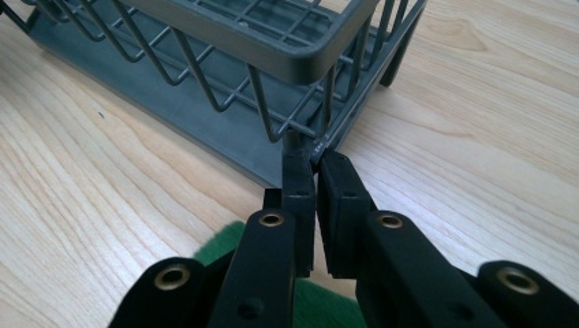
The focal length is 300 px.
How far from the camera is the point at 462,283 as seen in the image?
0.053 metres

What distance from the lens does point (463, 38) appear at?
189 millimetres

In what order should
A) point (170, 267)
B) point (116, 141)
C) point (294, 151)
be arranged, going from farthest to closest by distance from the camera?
point (116, 141), point (294, 151), point (170, 267)

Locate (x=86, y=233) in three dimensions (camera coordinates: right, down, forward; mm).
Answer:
(-109, 37, 158)

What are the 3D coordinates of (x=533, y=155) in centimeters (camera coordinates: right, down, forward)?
(12.9, -0.5, 15.4)

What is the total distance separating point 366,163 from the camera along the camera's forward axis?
0.161m

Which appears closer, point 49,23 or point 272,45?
point 272,45

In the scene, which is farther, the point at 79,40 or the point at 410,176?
the point at 79,40

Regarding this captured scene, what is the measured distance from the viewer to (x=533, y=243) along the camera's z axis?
0.138 m

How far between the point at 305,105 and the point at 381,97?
54mm

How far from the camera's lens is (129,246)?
153 millimetres

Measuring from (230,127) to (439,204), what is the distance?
0.114m

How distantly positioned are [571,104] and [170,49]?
0.235m

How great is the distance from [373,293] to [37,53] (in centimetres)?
27.6

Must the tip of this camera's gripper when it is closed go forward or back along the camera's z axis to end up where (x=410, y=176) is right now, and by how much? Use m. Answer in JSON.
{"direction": "forward", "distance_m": 0.043}

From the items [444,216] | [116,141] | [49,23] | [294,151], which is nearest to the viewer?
[294,151]

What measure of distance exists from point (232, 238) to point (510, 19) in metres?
0.221

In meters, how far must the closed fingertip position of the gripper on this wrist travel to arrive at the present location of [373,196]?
0.054

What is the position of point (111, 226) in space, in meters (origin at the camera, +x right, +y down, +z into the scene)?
(-0.095, 0.033, 0.158)

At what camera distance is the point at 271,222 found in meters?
0.074

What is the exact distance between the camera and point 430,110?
0.558 feet

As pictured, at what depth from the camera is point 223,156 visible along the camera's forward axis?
0.500 ft

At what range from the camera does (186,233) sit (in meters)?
0.154

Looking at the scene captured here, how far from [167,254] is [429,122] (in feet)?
0.521

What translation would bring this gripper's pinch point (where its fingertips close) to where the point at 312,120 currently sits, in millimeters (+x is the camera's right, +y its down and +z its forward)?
(3, -30, 36)

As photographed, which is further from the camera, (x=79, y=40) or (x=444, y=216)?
(x=79, y=40)

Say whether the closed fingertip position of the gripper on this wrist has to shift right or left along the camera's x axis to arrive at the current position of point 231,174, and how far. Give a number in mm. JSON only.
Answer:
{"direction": "left", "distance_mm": 40}
